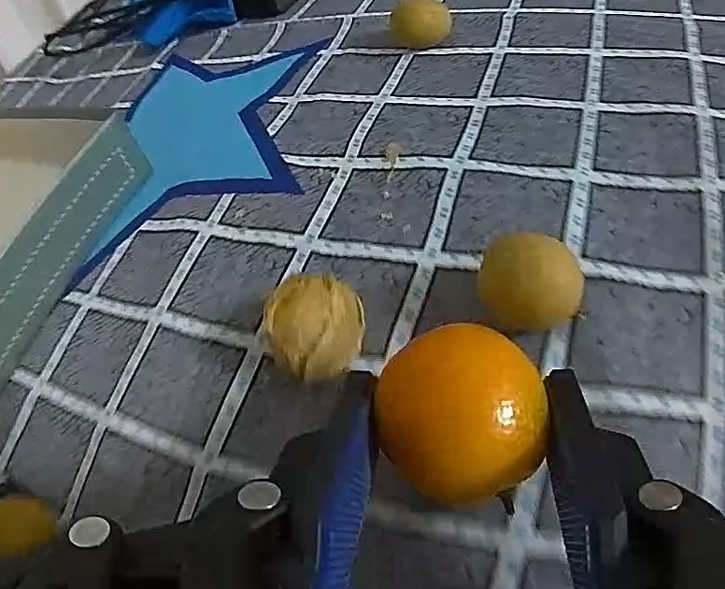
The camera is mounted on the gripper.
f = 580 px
Q1. Going by depth from the camera, is point [675, 466] the nearer one relative to point [644, 237]? (yes/no)
A1. yes

Q2. Going by depth from the camera, is point [380, 445] the nearer one relative to point [337, 78]? (yes/no)
A2. yes

Q3. Going by depth from the camera, is point [401, 254] the nearer one relative to point [314, 193]? (yes/no)
A3. yes

Q4. If I'm looking through this camera, how far away is point [380, 318]?
A4. 167 millimeters

